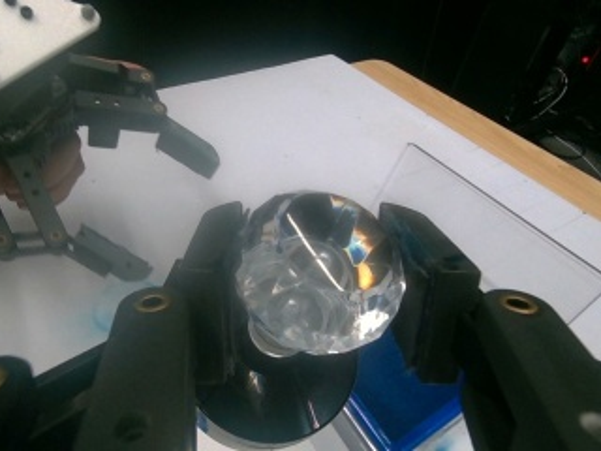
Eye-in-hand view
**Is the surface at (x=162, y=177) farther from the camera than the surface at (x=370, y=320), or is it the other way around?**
The surface at (x=162, y=177).

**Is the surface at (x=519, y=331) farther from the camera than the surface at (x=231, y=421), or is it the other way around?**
The surface at (x=231, y=421).

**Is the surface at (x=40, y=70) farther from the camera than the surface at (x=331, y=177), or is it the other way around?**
The surface at (x=331, y=177).

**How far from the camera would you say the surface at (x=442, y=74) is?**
About 146.9 centimeters.

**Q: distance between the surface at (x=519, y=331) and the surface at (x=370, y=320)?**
About 2.5 centimeters.

